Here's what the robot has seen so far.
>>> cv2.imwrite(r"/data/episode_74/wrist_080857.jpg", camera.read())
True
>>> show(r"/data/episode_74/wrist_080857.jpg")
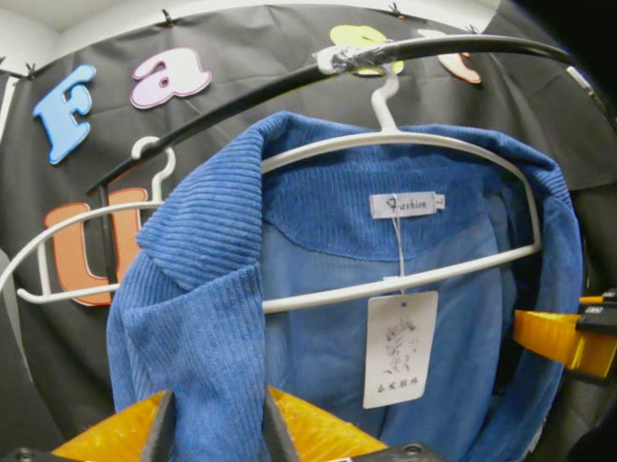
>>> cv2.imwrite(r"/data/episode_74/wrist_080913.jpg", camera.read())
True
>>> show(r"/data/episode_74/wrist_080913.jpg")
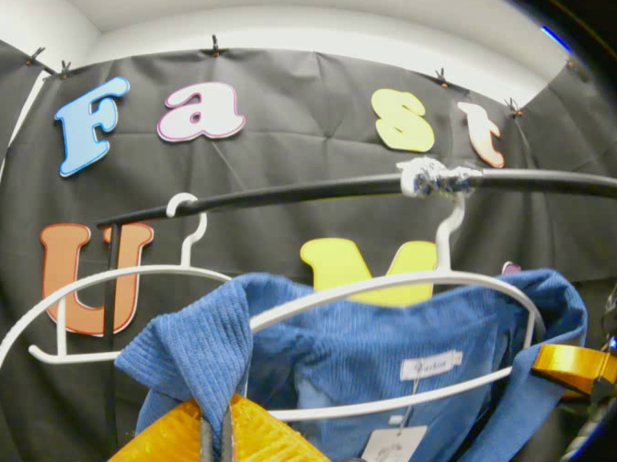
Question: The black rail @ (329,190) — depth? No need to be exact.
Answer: 0.23 metres.

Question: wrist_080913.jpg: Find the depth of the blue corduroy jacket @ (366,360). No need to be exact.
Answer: 0.17 metres.

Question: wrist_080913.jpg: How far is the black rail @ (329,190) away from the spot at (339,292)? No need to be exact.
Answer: 0.10 metres.

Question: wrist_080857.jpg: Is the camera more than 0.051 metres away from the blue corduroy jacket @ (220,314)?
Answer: Yep.

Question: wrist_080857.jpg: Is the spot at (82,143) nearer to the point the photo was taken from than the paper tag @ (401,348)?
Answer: Nope.

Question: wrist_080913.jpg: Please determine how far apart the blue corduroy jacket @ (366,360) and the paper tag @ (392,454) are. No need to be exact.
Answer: 0.09 metres.

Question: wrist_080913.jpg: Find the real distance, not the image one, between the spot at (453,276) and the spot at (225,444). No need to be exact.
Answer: 0.16 metres.

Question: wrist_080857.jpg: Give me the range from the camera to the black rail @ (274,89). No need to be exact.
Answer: 0.21 metres.

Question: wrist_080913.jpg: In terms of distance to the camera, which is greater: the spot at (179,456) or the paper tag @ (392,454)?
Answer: The paper tag @ (392,454).

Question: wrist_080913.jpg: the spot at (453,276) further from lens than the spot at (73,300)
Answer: Nope.

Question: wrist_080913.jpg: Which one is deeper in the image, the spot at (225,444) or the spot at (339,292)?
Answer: The spot at (339,292).

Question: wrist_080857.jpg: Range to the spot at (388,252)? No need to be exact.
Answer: 0.17 metres.

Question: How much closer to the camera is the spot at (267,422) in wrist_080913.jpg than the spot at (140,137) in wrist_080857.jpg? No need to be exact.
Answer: 0.49 metres.

